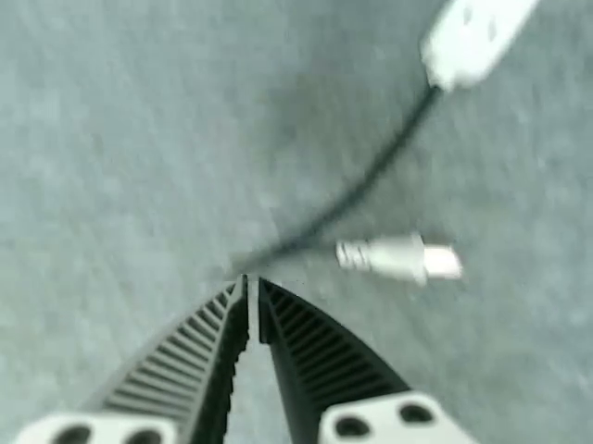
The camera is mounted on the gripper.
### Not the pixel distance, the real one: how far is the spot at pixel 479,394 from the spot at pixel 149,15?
230 millimeters.

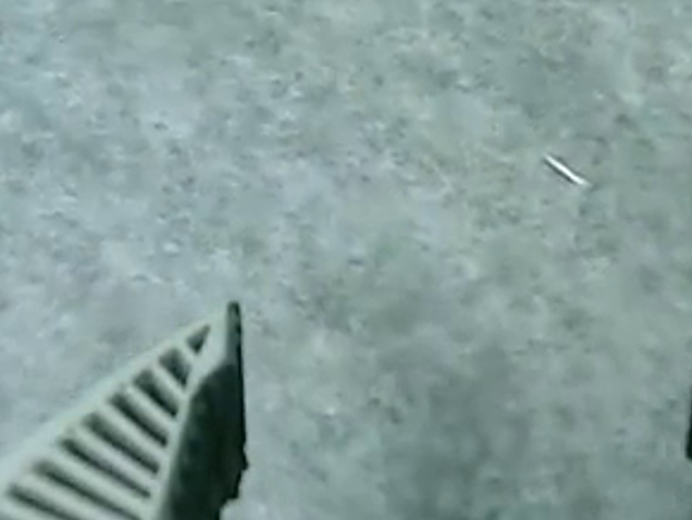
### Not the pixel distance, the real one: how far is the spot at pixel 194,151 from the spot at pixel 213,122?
5 millimeters.

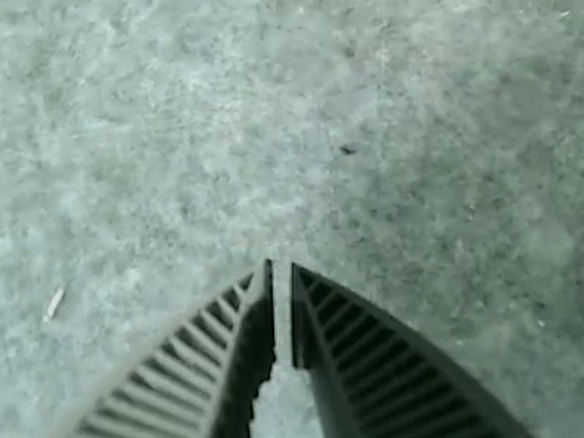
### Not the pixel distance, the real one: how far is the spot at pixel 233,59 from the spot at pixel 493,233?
73 millimeters.

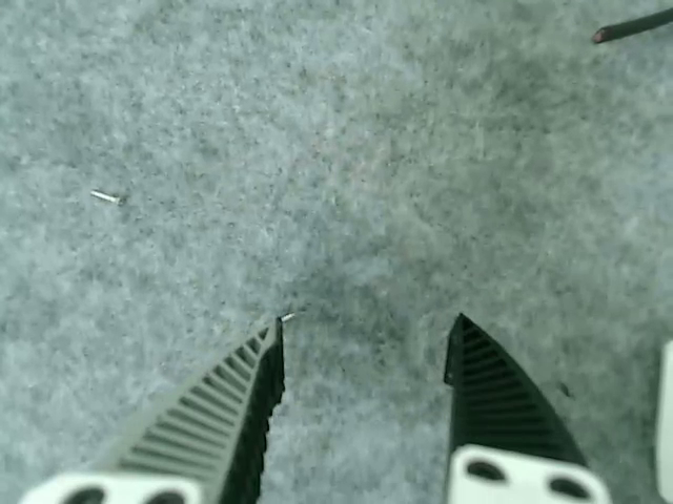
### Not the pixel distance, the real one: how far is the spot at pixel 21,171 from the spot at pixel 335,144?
79 millimeters.

